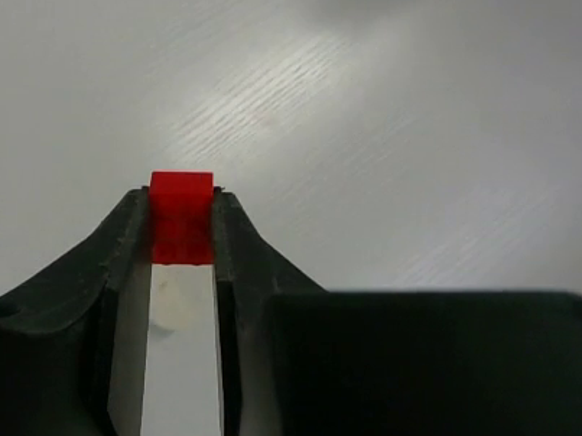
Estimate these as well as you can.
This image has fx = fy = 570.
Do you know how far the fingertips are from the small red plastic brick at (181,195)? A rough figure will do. Estimated at 0.01 m.
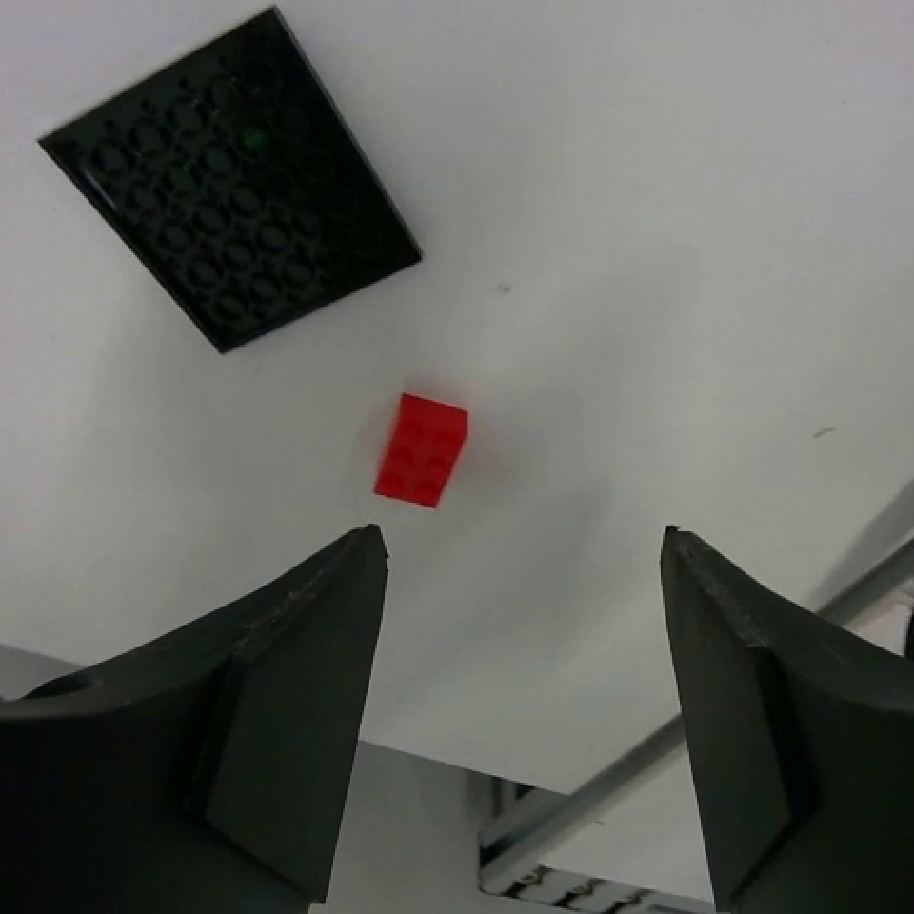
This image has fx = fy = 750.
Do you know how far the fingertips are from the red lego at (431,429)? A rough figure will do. Estimated at 0.04 m.
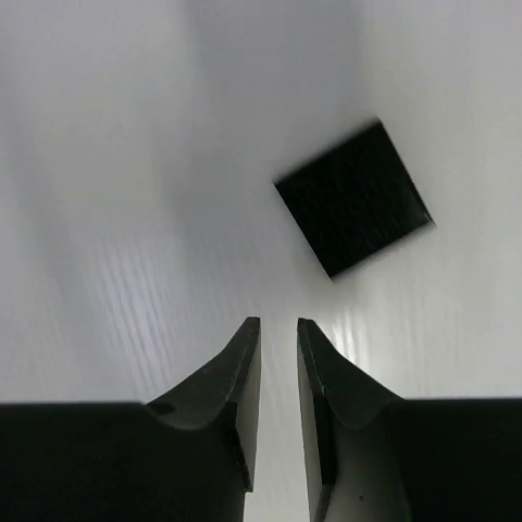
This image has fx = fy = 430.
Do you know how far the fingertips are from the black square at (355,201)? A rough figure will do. Estimated at 0.06 m.
